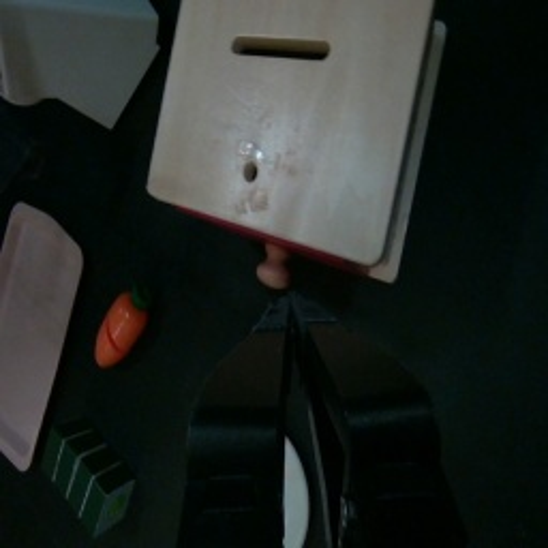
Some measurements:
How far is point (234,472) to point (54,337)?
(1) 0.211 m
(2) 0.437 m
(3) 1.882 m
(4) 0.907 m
2
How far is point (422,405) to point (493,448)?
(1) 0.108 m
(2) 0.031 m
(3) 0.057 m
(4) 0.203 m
4
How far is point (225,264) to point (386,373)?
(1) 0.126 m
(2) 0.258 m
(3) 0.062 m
2
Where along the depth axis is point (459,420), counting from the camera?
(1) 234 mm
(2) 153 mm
1
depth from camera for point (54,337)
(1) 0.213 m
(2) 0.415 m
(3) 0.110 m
2
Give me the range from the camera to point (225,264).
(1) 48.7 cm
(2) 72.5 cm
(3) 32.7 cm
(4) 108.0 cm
3
